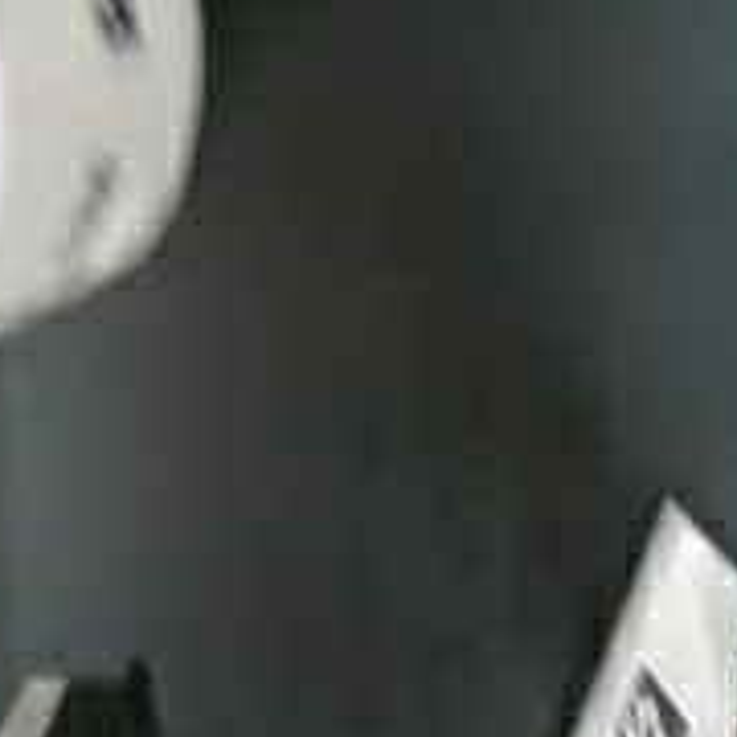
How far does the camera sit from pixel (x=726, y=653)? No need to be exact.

Around 0.23 m

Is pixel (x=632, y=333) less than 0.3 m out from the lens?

Yes

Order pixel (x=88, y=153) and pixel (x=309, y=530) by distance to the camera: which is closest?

Pixel (x=88, y=153)

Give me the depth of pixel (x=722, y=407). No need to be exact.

Around 0.24 m

